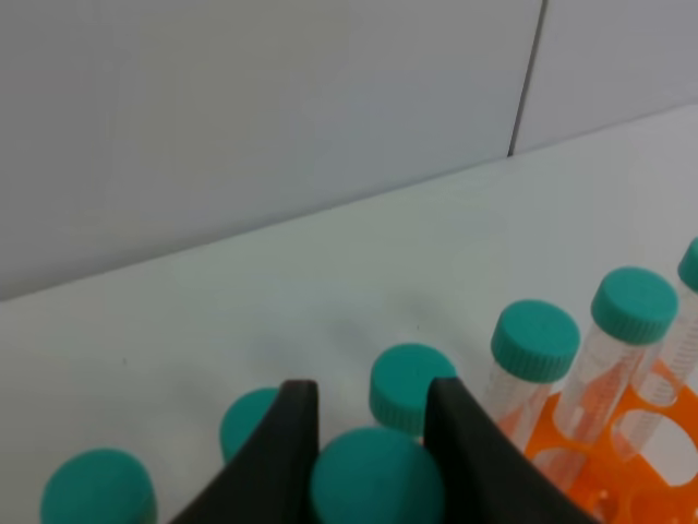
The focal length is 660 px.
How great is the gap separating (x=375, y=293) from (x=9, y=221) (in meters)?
0.21

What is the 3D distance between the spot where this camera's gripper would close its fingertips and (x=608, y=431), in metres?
0.15

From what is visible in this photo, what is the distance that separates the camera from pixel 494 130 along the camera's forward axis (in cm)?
52.5

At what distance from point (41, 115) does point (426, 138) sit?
0.26 metres

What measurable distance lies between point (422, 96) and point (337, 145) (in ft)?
0.23

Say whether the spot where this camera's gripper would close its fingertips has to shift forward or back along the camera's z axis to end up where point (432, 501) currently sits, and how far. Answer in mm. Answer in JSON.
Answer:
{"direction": "back", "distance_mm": 24}

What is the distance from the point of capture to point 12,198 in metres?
0.36

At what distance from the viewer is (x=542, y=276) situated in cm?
42.7

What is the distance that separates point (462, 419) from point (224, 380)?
26.2cm

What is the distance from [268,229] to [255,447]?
0.36 m

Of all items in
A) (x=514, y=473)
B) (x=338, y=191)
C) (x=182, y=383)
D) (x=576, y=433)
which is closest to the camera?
(x=514, y=473)

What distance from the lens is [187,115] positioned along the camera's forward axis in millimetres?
376

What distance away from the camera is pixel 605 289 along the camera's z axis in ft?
0.64

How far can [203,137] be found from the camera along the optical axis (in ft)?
1.28

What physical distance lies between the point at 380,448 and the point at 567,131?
523 mm

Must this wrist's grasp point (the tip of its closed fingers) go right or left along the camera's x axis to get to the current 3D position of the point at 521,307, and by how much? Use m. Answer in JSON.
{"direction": "right", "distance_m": 0.045}

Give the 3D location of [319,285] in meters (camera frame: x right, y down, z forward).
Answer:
(-0.022, 0.012, 0.407)

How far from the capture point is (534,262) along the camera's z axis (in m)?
0.44

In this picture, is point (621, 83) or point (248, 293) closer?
point (248, 293)

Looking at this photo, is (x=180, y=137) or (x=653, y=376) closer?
(x=653, y=376)

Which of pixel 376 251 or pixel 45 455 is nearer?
pixel 45 455

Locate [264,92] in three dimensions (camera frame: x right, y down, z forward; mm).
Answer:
(-54, -103, 393)

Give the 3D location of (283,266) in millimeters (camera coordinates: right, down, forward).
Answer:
(-46, 0, 419)

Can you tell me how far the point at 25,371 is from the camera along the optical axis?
0.34 m

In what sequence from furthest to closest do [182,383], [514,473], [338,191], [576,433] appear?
[338,191]
[182,383]
[576,433]
[514,473]

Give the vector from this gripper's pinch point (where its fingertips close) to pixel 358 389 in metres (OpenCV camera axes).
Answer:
(-0.002, 0.034, 0.222)

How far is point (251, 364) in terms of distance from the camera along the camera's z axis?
357 mm
